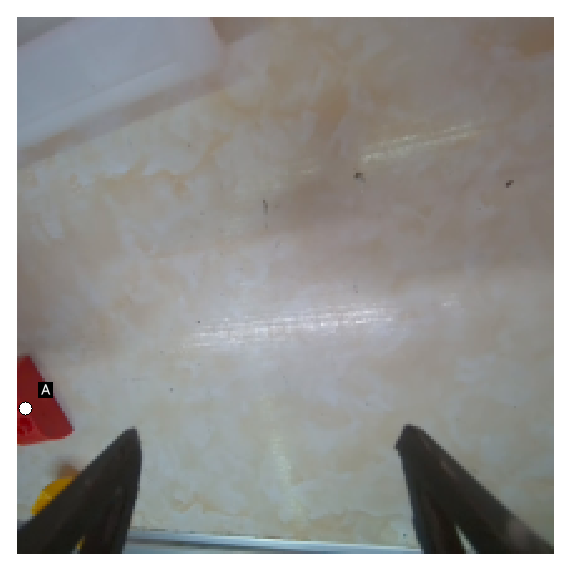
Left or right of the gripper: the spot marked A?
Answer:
Left, no doubt.
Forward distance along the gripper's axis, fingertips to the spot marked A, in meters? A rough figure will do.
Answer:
Still 0.08 metres.
